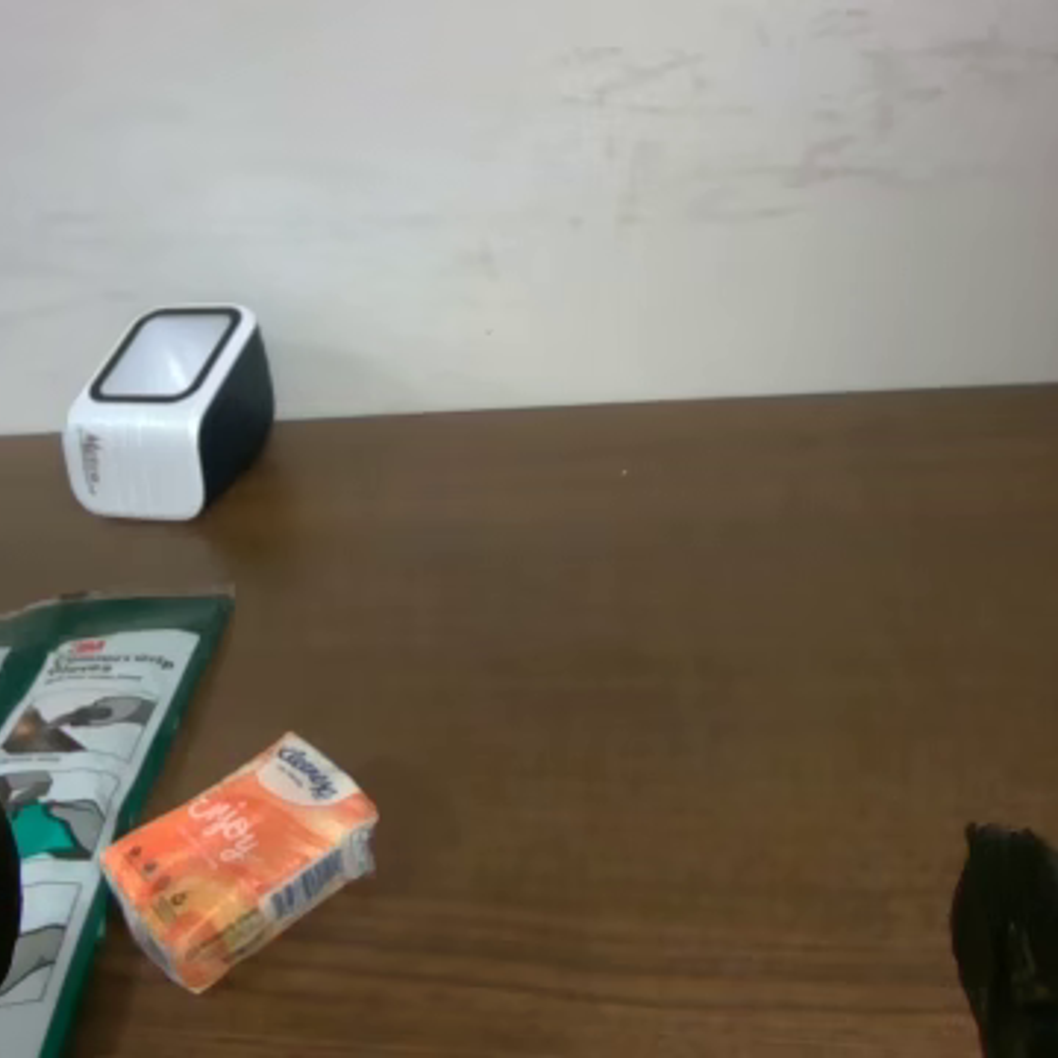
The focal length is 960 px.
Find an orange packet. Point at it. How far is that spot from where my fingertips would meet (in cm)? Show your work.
Where the fingertips would meet: at (459, 875), depth ≈ 9.5 cm
Orange packet: at (224, 868), depth ≈ 28.3 cm
Forward = object depth - fingertip depth = 28.3 - 9.5 = 18.8 cm
Right of the fingertips ≈ -7.0 cm
Down from the fingertips ≈ 6.7 cm
Straight-line distance = √(forward² + right² + down²) = √(18.8² + (-7.0)² + 6.7²) = 21.2 cm
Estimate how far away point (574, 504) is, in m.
0.511
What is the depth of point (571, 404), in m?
0.628
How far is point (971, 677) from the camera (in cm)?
36.0
